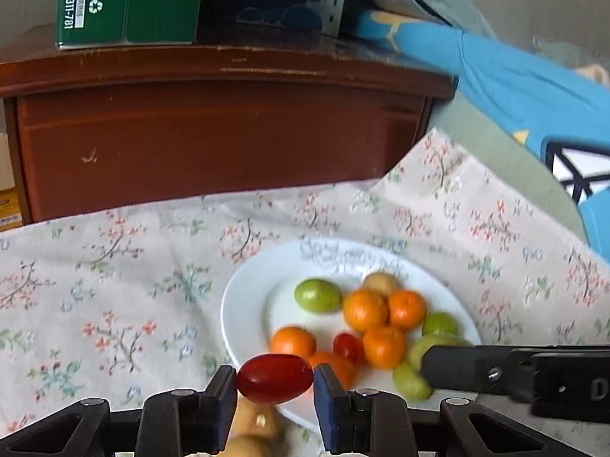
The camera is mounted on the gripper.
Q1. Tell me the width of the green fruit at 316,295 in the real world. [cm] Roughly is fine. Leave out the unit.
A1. 4

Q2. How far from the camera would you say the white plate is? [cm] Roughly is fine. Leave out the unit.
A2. 31

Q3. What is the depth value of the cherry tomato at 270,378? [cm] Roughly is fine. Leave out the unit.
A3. 14

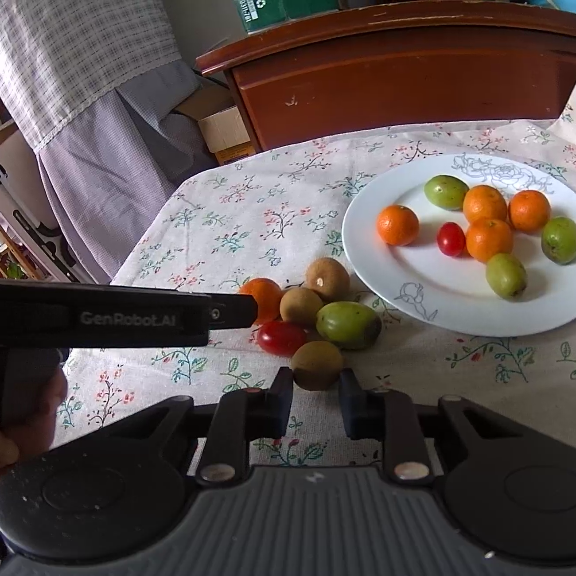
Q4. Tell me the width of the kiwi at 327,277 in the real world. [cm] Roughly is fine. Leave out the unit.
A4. 3

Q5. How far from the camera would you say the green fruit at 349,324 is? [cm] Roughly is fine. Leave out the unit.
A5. 17

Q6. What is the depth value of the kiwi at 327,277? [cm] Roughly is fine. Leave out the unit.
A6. 20

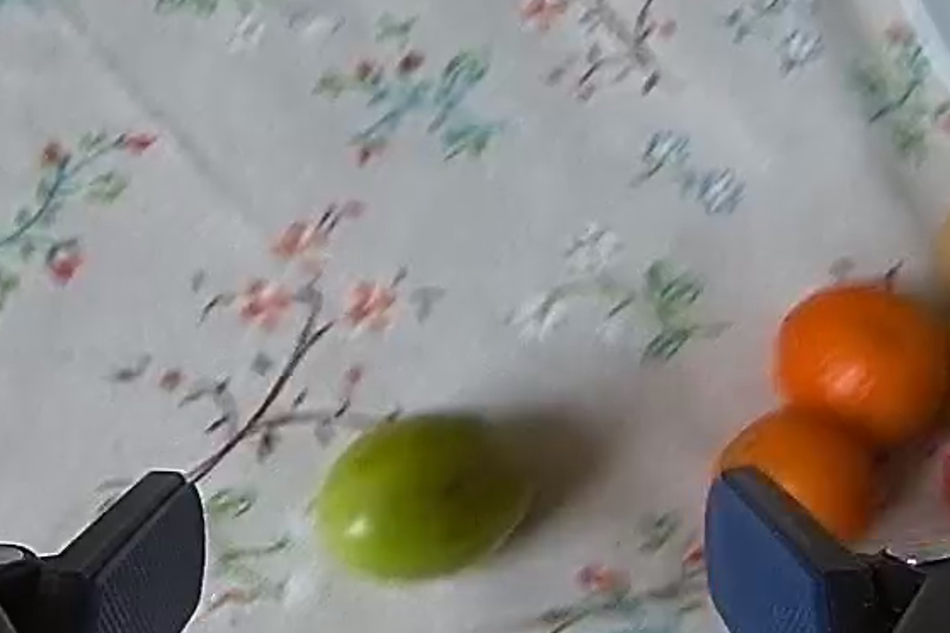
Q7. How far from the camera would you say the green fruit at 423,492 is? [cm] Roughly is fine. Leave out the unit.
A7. 19

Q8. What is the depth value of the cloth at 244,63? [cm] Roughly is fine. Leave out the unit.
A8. 28

